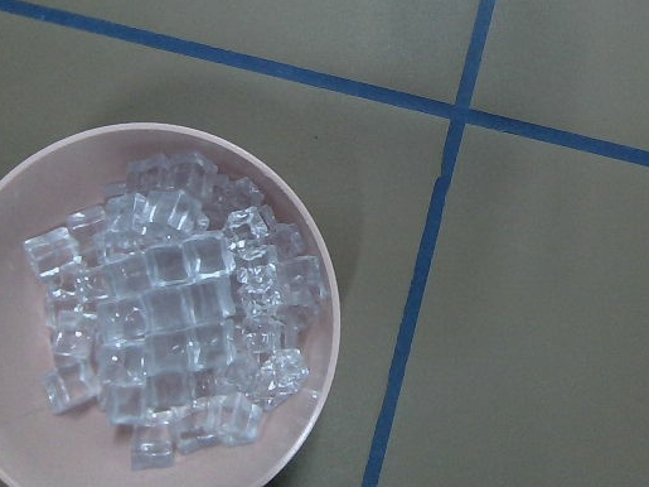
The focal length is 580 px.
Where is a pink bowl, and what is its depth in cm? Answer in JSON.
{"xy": [30, 445], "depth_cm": 31.6}
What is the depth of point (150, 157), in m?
0.333
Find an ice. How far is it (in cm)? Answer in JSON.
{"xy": [72, 385], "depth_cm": 33.9}
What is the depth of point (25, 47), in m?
0.396
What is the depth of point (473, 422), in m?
0.384
